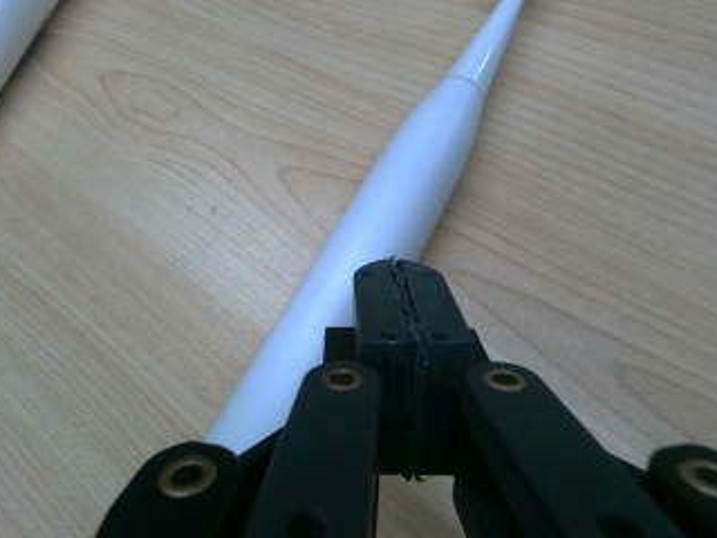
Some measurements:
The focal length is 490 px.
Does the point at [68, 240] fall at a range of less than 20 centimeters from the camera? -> Yes.
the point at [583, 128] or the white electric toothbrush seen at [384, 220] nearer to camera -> white electric toothbrush seen at [384, 220]
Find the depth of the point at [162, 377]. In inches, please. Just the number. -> 5.5
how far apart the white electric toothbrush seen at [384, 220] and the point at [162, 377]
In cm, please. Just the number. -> 7.8
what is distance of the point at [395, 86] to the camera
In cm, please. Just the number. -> 17.8
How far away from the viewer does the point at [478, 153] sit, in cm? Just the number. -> 16.1
